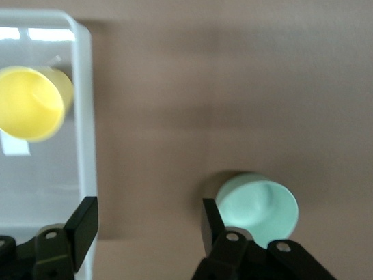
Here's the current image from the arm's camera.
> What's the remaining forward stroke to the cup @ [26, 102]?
It's 0.156 meters.
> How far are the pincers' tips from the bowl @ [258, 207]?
0.307 meters, roughly.
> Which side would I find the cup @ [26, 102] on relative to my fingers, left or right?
Left for the cup @ [26, 102].
